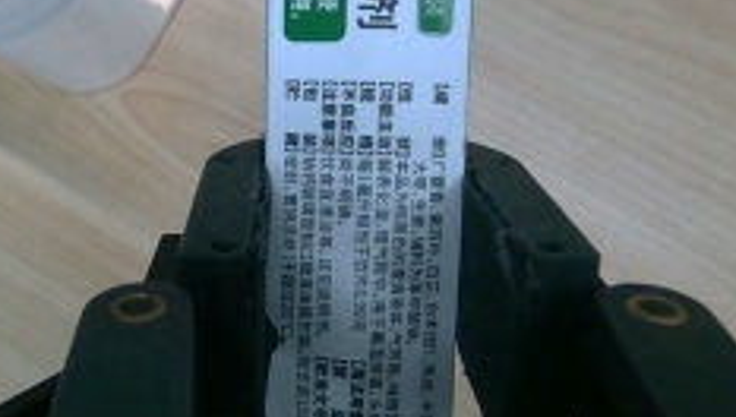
1. Can you tell if the surface at (627, 162) is more than 50 centimeters away from the camera?
No.
2. Is the camera closer to the surface at (718, 257) than to the surface at (358, 361)?
No.
3. Need depth of the surface at (500, 292) from the camera. Tell me briefly.
Somewhere near 8.4 centimeters.
4. Pick the farther one: the surface at (639, 172) or the surface at (639, 323). Tell me briefly.
The surface at (639, 172) sits farther back.
5. Could you check if the surface at (64, 210) is closer to the camera than 50 centimeters?
Yes.
6. Tell me how far it is between the surface at (358, 361) and the surface at (639, 172). Tell me briefly.
That's roughly 19.7 centimeters.
7. The surface at (64, 210) from the surface at (718, 257), distance? Tell me briefly.
approx 24.0 centimeters
